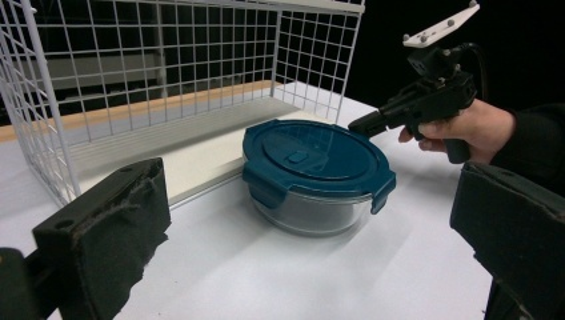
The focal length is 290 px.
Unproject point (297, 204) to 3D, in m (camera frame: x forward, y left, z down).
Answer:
(0.250, -0.013, 0.038)

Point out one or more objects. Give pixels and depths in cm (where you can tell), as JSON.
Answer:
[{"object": "teal clip-on lid", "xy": [313, 160], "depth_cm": 27.1}, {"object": "white wire basket", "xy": [135, 68]}]

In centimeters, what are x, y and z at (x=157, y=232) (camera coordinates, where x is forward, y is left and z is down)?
(8.4, 3.6, 2.1)

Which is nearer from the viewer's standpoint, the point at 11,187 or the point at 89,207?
the point at 89,207

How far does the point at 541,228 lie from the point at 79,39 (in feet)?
1.670

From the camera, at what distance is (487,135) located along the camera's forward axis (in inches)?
12.58

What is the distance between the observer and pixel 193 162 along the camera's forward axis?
34.4 cm

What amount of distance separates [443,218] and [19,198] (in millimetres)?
441

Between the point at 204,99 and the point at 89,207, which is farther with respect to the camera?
the point at 204,99

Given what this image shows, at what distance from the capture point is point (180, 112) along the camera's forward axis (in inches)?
18.66

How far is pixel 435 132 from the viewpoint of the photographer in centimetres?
32.4

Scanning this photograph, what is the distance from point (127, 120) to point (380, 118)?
1.164 feet

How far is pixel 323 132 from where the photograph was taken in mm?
333

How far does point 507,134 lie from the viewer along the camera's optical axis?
31.7 centimetres

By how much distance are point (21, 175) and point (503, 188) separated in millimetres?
404

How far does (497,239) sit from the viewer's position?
0.242 ft

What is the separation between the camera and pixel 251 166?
0.820ft

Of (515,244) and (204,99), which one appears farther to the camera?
(204,99)
